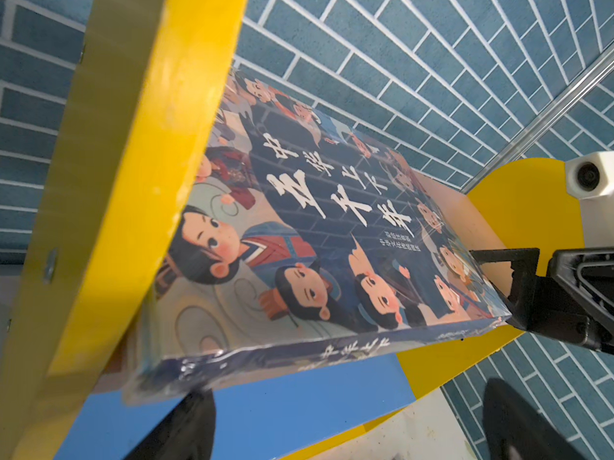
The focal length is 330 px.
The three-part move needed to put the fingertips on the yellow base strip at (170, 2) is 28 millimeters to the left, 91 millimeters up and 0 millimeters forward.
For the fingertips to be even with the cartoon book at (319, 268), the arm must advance 47 millimeters.
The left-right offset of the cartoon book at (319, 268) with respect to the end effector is 10 millimeters to the left.
